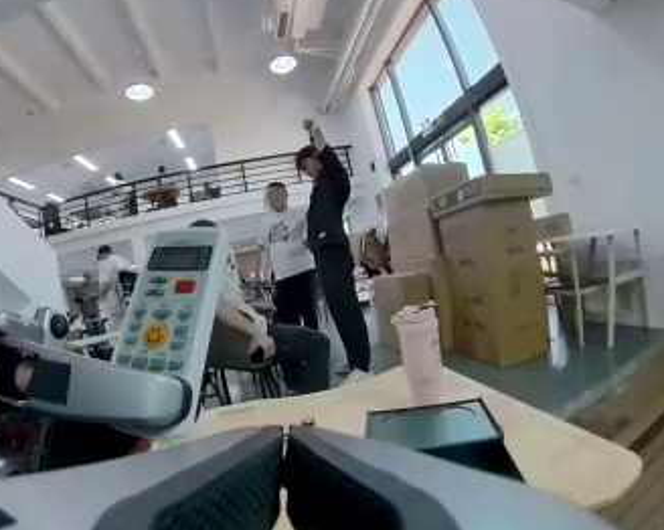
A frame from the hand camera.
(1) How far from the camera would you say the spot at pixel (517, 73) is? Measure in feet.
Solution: 9.0 ft.
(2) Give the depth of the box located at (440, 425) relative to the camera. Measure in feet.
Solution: 1.8 ft.
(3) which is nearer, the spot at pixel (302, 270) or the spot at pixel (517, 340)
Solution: The spot at pixel (517, 340).
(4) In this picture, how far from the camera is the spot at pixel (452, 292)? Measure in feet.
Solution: 8.2 ft.
